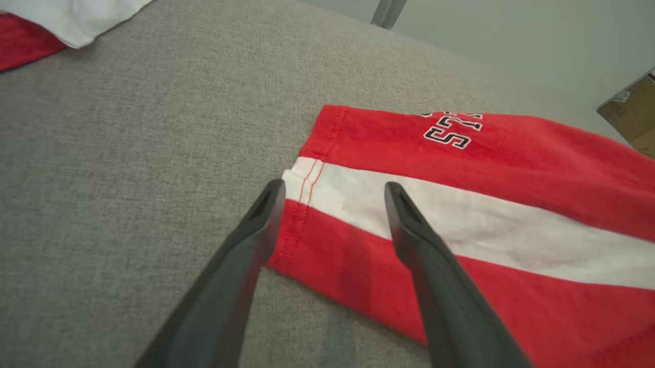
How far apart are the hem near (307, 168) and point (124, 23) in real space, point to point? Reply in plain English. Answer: As the crow flies, the hem near (307, 168) to point (124, 23) is 16cm.
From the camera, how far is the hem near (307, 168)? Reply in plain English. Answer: The range from the camera to the hem near (307, 168) is 14cm.
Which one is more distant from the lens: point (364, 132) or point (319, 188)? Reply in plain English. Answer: Comparing point (364, 132) with point (319, 188), the object at greater depth is point (364, 132).
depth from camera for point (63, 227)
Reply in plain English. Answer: Point (63, 227) has a depth from the camera of 9cm.
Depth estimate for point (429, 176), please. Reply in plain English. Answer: Point (429, 176) has a depth from the camera of 16cm.
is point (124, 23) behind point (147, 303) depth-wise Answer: Yes.
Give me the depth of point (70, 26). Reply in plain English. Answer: Point (70, 26) sits 13cm from the camera.
